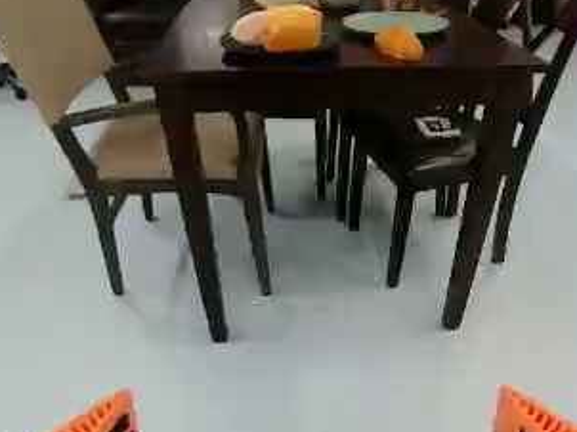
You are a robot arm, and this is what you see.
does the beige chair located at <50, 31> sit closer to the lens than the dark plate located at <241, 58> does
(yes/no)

no

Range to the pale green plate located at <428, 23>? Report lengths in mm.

1180

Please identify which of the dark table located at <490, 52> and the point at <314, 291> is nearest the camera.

dark table located at <490, 52>

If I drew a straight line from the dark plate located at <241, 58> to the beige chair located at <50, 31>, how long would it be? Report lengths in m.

0.58

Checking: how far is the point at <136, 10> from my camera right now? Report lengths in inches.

135

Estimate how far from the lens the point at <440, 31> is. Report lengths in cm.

115

